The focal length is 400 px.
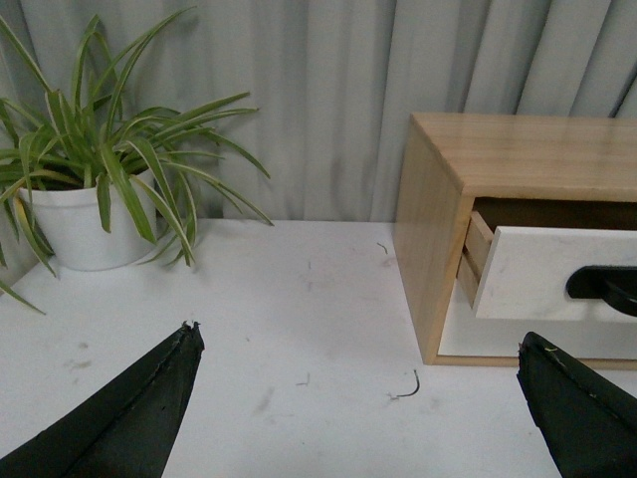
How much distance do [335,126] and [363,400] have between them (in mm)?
402

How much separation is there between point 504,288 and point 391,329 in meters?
0.199

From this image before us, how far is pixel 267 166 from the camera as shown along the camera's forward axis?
0.655 meters

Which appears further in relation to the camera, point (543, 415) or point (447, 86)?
point (447, 86)

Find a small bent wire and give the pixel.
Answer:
[417,387]

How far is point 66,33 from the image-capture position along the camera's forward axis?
1.756ft

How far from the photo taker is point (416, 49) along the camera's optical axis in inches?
21.17

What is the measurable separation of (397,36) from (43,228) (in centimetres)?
53.2

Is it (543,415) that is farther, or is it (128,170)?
(128,170)

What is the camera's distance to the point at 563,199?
1.057 ft

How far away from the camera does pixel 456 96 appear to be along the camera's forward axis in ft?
1.897

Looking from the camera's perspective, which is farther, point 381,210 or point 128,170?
point 381,210

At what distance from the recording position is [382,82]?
576 millimetres

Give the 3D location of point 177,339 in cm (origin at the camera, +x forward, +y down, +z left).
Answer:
(8.9, 2.1, 3.2)

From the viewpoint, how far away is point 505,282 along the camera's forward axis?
29.5 cm

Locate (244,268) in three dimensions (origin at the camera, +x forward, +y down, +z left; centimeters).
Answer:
(57.8, 3.4, 10.7)

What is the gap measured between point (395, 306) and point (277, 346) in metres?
0.165

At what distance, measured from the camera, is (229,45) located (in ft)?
1.812

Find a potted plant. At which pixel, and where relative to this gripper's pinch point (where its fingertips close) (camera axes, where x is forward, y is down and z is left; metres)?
[86,214], offset (0.392, -0.059, 0.299)
